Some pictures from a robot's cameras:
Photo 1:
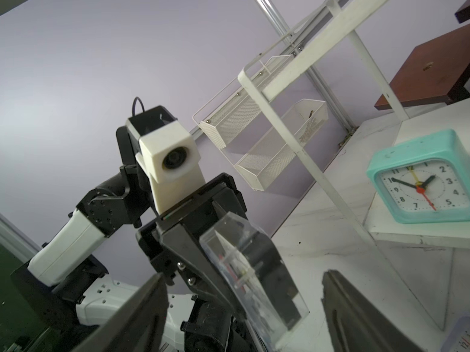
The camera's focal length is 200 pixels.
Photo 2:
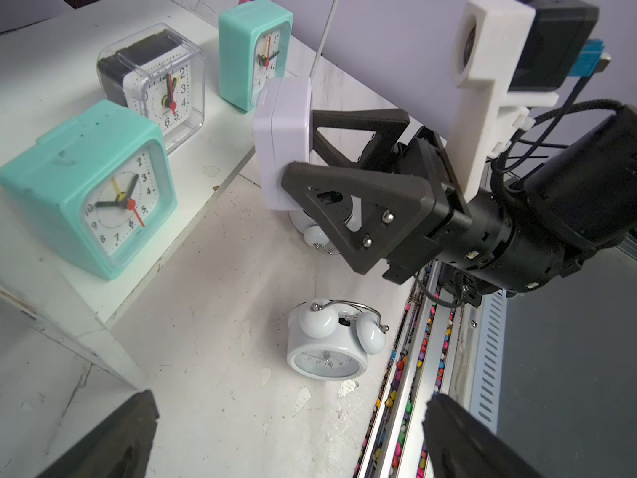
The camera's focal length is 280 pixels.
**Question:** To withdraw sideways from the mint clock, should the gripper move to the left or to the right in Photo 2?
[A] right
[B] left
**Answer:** A

